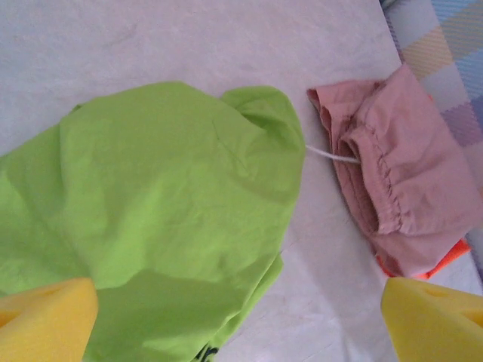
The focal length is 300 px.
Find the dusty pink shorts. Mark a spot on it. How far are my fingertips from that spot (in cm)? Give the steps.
Where the fingertips would meet: at (239, 294), depth ≈ 9.3 cm
Dusty pink shorts: at (400, 173), depth ≈ 44.6 cm
Forward = object depth - fingertip depth = 44.6 - 9.3 = 35.3 cm
Right of the fingertips ≈ 24.6 cm
Down from the fingertips ≈ -4.8 cm
Straight-line distance = √(forward² + right² + down²) = √(35.3² + 24.6² + (-4.8)²) = 43.3 cm
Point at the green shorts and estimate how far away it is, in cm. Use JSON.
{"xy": [151, 204], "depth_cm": 28.1}
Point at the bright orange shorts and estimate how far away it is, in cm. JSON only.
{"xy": [445, 260], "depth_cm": 50.8}
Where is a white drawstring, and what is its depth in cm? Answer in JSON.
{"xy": [343, 158], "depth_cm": 45.2}
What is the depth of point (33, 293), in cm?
7.9
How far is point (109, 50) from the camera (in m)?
0.370
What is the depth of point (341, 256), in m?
0.457
